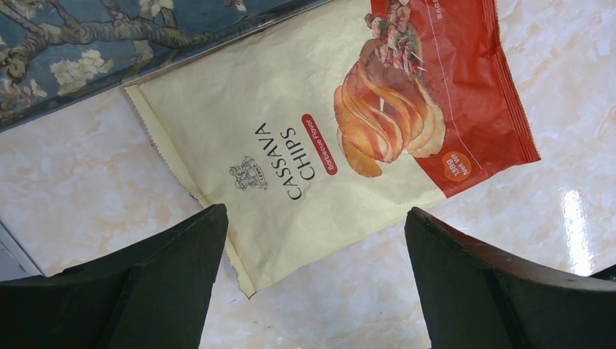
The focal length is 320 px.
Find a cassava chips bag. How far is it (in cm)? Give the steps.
Pixel: (347, 116)
Opposite edges: (190, 190), (499, 45)
Size in pixels = √((499 - 190)² + (190 - 45)²) = 341 px
Actual size ≈ 28.5 cm
Distance from the camera = focal length × actual size / size in pixels = 320 × 28.5 / 341 = 26.7 cm
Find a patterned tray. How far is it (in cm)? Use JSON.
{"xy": [80, 45], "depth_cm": 22.6}
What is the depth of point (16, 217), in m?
0.26
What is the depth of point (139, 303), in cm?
7.7
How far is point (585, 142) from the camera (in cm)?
31.1
